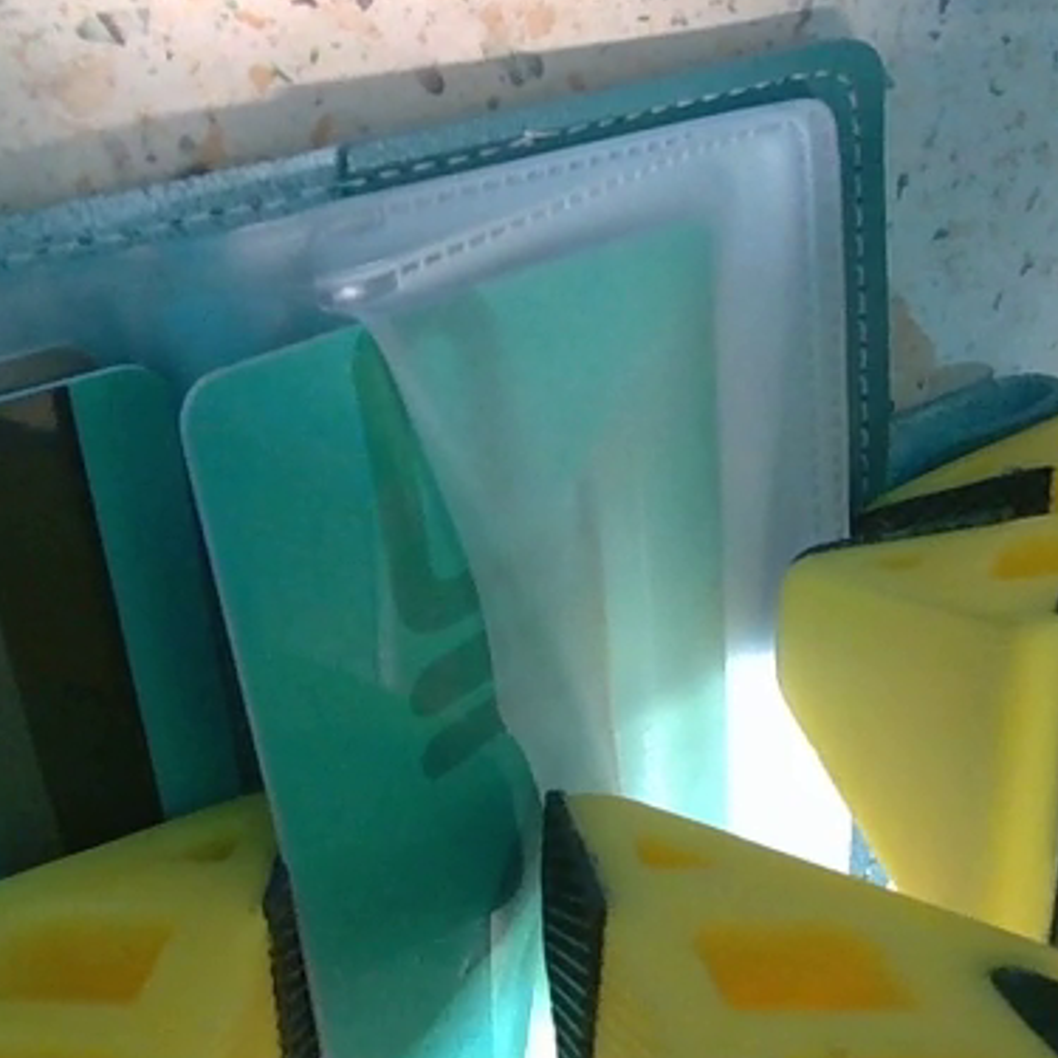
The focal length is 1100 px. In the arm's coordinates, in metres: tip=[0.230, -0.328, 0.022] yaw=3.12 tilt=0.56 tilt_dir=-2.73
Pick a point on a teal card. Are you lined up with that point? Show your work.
Teal card: pixel (371, 619)
Where the gripper would land: (438, 847)
Gap right in the picture: about -0.011 m
Gap up in the picture: about 0.027 m
Picture right, in the arm's axes = (cos(yaw), sin(yaw)) = (cos(3.12), sin(3.12)) = (-1.000, 0.022)
Picture up, in the arm's axes = (-sin(yaw), cos(yaw)) = (-0.022, -1.000)
Move = gap right * picture right + gap up * picture up = -0.011 * (-1.000, 0.022) + 0.027 * (-0.022, -1.000) = (0.010, -0.027) m
Goal = tip + move = (0.230, -0.328) + (0.010, -0.027) = (0.240, -0.355) m
Distance to move = sqrt(0.010^2 + (-0.027)^2) = 0.029 m
Lined up (within 0.02 m)? 0.029 >= 0.02, so no
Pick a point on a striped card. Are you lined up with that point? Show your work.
Striped card: pixel (4, 619)
Where the gripper would land: (438, 847)
Gap right in the picture: about -0.033 m
Gap up in the picture: about 0.027 m
Picture right, in the arm's axes = (cos(yaw), sin(yaw)) = (cos(3.12), sin(3.12)) = (-1.000, 0.022)
Picture up, in the arm's axes = (-sin(yaw), cos(yaw)) = (-0.022, -1.000)
Move = gap right * picture right + gap up * picture up = -0.033 * (-1.000, 0.022) + 0.027 * (-0.022, -1.000) = (0.032, -0.028) m
Goal = tip + move = (0.230, -0.328) + (0.032, -0.028) = (0.262, -0.356) m
Distance to move = sqrt(0.032^2 + (-0.028)^2) = 0.043 m
Lined up (within 0.02 m)? 0.043 >= 0.02, so no
